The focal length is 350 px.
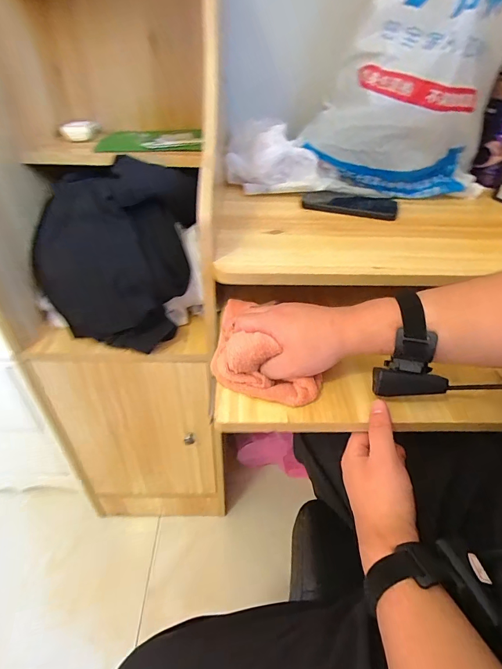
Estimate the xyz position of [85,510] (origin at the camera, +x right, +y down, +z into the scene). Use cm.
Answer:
(-43.7, 46.4, 93.0)

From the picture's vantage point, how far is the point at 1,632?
74.7cm

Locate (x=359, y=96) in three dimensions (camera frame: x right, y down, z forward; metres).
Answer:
(0.184, -0.404, 0.597)

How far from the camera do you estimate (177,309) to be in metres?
0.624

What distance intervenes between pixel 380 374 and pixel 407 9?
54.4 cm

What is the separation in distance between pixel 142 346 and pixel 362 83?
1.863 feet

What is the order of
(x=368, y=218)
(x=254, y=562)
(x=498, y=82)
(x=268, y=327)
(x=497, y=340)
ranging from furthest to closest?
(x=254, y=562) → (x=498, y=82) → (x=368, y=218) → (x=268, y=327) → (x=497, y=340)

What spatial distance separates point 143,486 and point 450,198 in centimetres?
91.0

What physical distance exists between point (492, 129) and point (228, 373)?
2.523ft

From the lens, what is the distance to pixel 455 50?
497 mm

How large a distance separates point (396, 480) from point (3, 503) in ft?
3.435

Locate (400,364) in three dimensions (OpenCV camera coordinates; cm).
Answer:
(15.5, 3.2, 36.7)

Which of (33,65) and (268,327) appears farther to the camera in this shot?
(33,65)

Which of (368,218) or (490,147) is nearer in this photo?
(368,218)

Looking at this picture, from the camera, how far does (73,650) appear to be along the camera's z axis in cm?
72.4

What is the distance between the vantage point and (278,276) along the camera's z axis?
17.86 inches

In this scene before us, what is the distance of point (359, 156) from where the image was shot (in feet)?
2.080

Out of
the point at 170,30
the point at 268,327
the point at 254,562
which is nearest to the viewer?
the point at 268,327

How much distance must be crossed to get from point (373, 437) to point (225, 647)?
0.762 ft

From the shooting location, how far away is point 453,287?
349 millimetres

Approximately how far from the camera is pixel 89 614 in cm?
77.8

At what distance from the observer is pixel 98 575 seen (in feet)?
2.741

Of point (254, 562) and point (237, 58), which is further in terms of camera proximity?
point (254, 562)
